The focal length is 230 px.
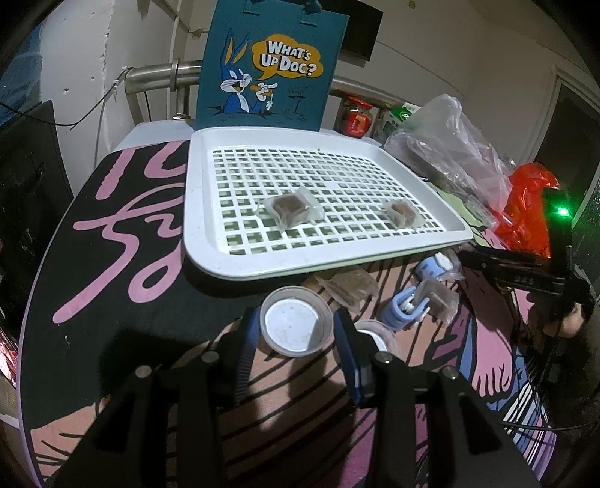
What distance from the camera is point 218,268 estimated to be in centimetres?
12.1

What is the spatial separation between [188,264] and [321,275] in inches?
3.89

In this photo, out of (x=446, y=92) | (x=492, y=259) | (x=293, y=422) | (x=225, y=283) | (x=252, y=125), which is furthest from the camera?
(x=446, y=92)

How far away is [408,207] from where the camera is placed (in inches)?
9.39

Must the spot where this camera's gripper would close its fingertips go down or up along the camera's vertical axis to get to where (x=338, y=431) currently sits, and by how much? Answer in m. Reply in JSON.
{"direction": "down", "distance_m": 0.066}

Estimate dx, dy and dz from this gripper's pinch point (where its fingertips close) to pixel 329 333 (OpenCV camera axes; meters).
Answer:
(0.019, 0.013, 0.000)

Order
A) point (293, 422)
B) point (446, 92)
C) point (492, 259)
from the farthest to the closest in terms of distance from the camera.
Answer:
1. point (446, 92)
2. point (492, 259)
3. point (293, 422)

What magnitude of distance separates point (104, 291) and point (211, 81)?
39.3cm

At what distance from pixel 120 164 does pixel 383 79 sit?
6.842 ft

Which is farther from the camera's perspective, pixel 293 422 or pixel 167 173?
pixel 167 173

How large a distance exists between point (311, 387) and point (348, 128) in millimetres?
580

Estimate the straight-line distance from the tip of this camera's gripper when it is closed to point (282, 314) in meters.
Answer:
0.009

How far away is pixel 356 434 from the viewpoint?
3.92 inches

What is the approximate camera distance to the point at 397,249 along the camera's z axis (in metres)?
0.17

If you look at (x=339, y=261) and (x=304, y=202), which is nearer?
(x=339, y=261)

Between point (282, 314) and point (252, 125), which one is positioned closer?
point (282, 314)

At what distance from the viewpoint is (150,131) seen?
34.6cm

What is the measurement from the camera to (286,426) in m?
0.10

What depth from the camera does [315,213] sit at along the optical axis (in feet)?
0.66

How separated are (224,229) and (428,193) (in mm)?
287

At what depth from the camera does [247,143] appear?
0.30m

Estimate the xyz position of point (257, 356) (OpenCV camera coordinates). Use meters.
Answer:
(-0.024, 0.061, 0.126)

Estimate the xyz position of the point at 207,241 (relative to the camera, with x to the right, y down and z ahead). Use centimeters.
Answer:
(-5.4, -0.7, 13.2)

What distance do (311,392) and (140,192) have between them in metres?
0.25

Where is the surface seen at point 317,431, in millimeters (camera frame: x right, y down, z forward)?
(11, 98, 99)

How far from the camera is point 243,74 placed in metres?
0.33

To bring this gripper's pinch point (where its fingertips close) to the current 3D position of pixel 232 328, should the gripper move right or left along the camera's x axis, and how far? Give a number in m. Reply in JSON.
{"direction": "left", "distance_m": 0.040}
